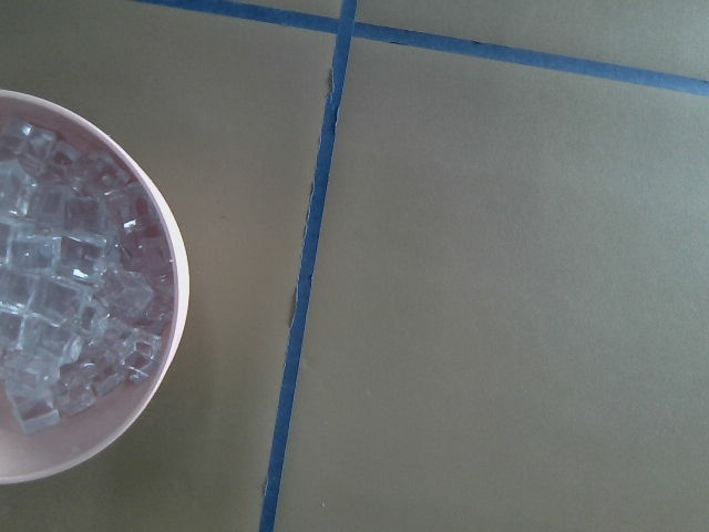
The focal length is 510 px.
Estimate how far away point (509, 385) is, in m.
0.360
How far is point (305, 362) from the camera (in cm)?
35.8
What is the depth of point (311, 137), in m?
0.351
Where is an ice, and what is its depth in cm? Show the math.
Location: (18, 185)
Opposite edges: (18, 162), (18, 214)
Size in the image = 214 − 162 = 52 px
Physical size ≈ 2.9 cm
Distance = focal length × physical size / size in the image = 510 × 2.9 / 52 = 28.4 cm
